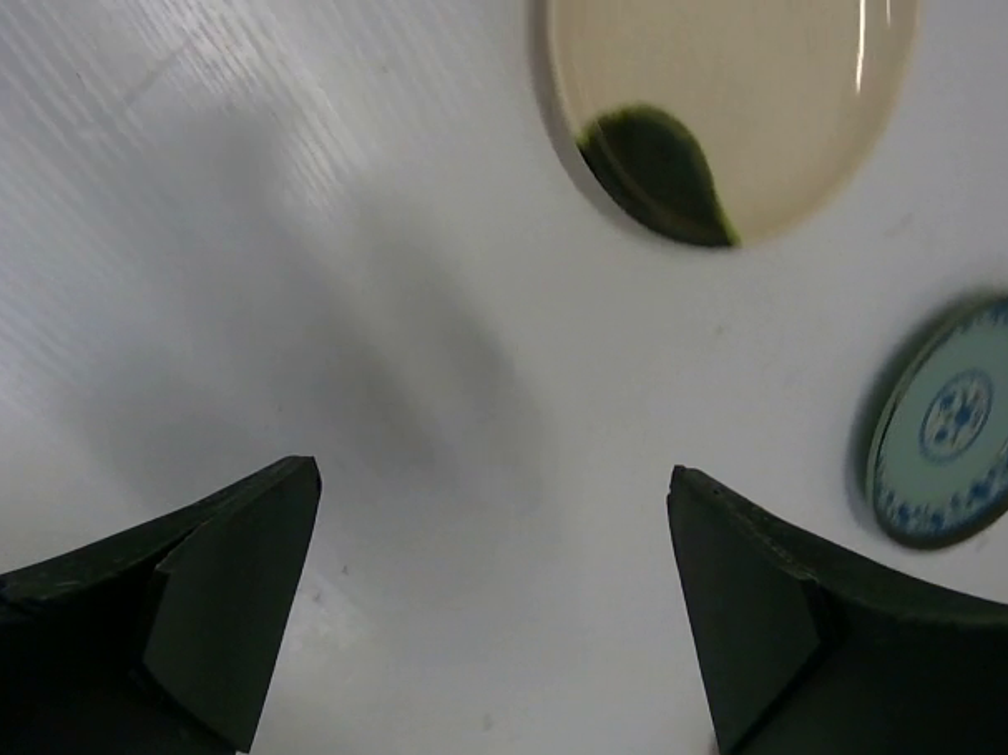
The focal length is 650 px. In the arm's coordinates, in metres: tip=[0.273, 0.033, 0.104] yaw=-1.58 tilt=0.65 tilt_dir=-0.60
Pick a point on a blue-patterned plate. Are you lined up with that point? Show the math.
Blue-patterned plate: at (955, 455)
Going straight down, the gripper lands at: (395, 366)
Offset right in the picture ≈ 0.312 m
Offset up in the picture ≈ -0.085 m
Picture right, in the arm's axes = (cos(yaw), sin(yaw)) = (cos(-1.58), sin(-1.58)) = (-0.009, -1.000)
Picture up, in the arm's axes = (-sin(yaw), cos(yaw)) = (1.000, -0.009)
Move = offset right * picture right + offset up * picture up = 0.312 * (-0.009, -1.000) + (-0.085) * (1.000, -0.009) = (-0.088, -0.311) m
Target = tip + move = (0.273, 0.033) + (-0.088, -0.311) = (0.185, -0.278) m
Distance to move = sqrt((-0.088)^2 + (-0.311)^2) = 0.323 m
Lined up (within 0.02 m)? 0.323 >= 0.02, so no
